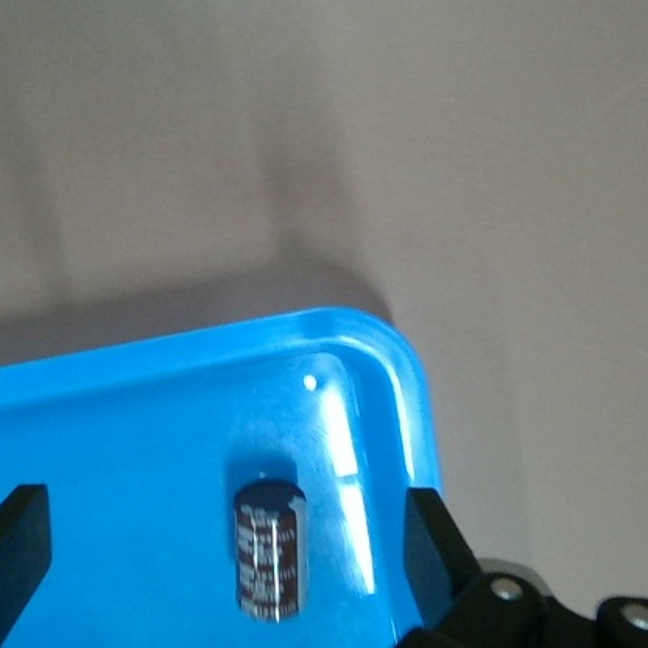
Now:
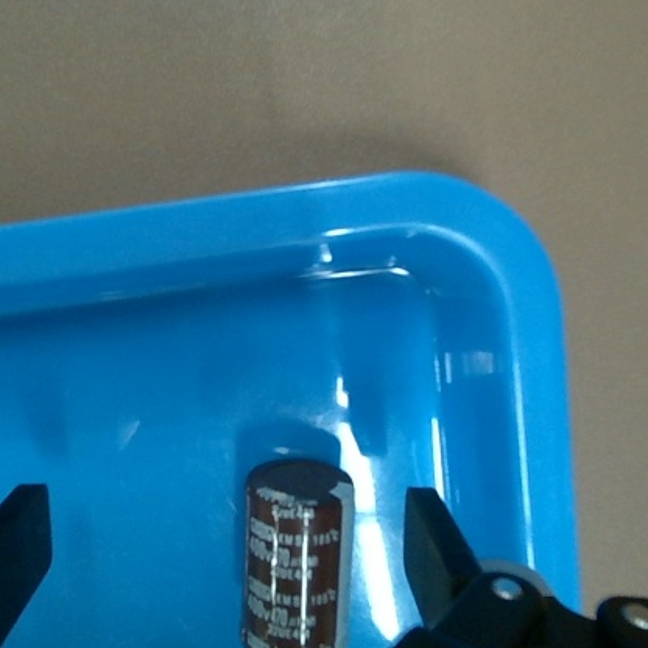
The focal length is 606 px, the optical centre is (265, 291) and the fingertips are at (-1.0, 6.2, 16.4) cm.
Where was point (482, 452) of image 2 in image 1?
[387, 473]
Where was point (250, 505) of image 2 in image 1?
[236, 516]
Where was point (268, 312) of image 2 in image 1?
[240, 385]
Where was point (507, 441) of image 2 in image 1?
[400, 470]
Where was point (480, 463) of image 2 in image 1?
[387, 479]
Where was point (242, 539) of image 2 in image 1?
[233, 535]
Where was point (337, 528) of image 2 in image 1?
[294, 529]
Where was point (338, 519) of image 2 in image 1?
[294, 523]
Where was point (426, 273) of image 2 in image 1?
[346, 357]
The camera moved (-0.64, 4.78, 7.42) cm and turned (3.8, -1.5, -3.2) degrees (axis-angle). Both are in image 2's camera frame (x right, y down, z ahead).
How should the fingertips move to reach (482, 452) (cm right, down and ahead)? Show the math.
In image 1: (387, 473)
Lens distortion: small
With the camera's turn undone = (387, 473) rotated by (-3.8, 1.5, 3.2) degrees = (395, 526)
Disparity in x = 395 - 482 = -87 px
Pixels from centre = 395 - 265 = 130 px
Depth = (focal length * move right - pixels from centre * move ahead) / disparity = (606 * (-0.64) - 130 * 7.42) / (-87) = (-387.84 - 964.6) / (-87) = -1352.44 / (-87) = 15.5 cm
Right of the camera = (x - centre x) * depth / focal length = (482 - 265) * 15.5 / 606 = 5.6 cm
Down from the camera = (y - centre y) * depth / focal length = (452 - 291) * 15.5 / 606 = 4.1 cm
Offset = (right, down, depth) - fingertips = (5.6, 4.1, 15.5) - (-1.0, 6.2, 16.4) = (6.6, -2.1, -0.9) cm
Would the fingertips close on that exact spot? no
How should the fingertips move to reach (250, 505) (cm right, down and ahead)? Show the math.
In image 1: (236, 516)
Lens distortion: small
With the camera's turn undone = (236, 516) rotated by (-3.8, 1.5, 3.2) degrees = (237, 561)
Disparity in y = 561 - 505 = 56 px
Pixels from centre = 561 - 291 = 270 px
Depth = (focal length * move down - pixels from centre * move ahead) / disparity = (606 * 4.78 - 270 * 7.42) / 56 = (2896.68 - 2003.4) / 56 = 893.28 / 56 = 16.0 cm
Right of the camera = (x - centre x) * depth / focal length = (250 - 265) * 16.0 / 606 = -0.4 cm
Down from the camera = (y - centre y) * depth / focal length = (505 - 291) * 16.0 / 606 = 5.7 cm
Offset = (right, down, depth) - fingertips = (-0.4, 5.7, 16.0) - (-1.0, 6.2, 16.4) = (0.6, -0.5, -0.4) cm
Would the fingertips close on that exact spot? yes
